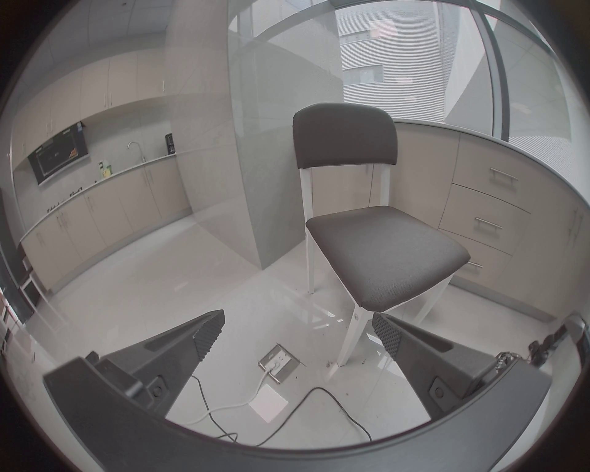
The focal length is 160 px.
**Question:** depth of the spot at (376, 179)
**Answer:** 72.4 centimetres

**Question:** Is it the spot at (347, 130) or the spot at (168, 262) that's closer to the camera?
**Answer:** the spot at (347, 130)

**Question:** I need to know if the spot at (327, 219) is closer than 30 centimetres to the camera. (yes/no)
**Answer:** no

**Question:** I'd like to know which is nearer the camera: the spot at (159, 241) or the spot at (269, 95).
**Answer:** the spot at (269, 95)

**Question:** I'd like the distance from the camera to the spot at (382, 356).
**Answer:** 47.4 centimetres

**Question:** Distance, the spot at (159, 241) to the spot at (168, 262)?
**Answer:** 53.8 centimetres

